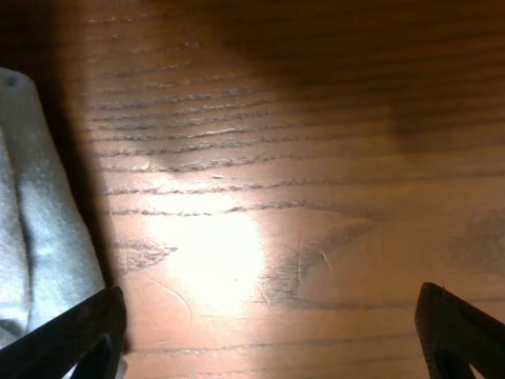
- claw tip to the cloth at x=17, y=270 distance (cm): 9
